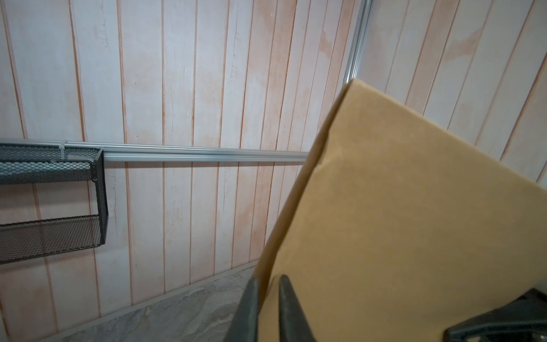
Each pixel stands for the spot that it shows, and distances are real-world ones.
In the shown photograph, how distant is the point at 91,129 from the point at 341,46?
2.514 feet

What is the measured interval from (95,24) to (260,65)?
0.35 m

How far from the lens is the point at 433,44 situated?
0.56 meters

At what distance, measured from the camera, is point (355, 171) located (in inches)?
3.93

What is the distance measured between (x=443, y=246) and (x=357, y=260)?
0.06 metres

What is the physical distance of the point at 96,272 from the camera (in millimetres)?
430

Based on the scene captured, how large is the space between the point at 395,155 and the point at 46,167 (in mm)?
382

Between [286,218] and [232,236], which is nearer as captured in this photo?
[286,218]

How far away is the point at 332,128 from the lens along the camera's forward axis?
92 millimetres

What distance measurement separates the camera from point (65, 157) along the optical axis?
29.8 cm

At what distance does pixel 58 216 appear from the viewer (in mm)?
361

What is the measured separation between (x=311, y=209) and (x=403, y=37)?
2.566 ft

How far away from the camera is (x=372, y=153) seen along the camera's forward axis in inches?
3.89

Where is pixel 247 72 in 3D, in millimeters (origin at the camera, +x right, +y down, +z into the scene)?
(-59, -266, 530)

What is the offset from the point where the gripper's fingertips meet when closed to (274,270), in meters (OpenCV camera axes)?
(0.003, -0.005, 0.002)

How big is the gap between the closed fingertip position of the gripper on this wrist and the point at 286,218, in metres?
0.03

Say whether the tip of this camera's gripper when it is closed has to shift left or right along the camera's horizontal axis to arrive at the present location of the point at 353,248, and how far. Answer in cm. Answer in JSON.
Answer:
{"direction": "right", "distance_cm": 5.0}

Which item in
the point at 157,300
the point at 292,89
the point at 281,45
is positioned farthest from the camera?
the point at 292,89

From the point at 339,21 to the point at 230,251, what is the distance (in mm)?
824

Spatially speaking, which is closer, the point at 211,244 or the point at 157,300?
the point at 157,300

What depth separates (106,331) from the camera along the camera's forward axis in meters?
0.41

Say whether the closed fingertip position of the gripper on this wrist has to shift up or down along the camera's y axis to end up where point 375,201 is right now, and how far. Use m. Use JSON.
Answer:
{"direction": "up", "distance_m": 0.037}

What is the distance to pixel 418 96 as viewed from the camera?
0.59 metres

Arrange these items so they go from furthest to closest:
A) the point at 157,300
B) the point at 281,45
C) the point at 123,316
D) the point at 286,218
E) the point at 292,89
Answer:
the point at 292,89, the point at 281,45, the point at 157,300, the point at 123,316, the point at 286,218

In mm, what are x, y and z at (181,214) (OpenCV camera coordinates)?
(-237, 100, 520)

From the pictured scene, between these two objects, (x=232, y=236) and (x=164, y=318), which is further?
(x=232, y=236)

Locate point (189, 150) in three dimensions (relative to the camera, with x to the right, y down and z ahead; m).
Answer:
(-0.193, -0.055, 0.467)
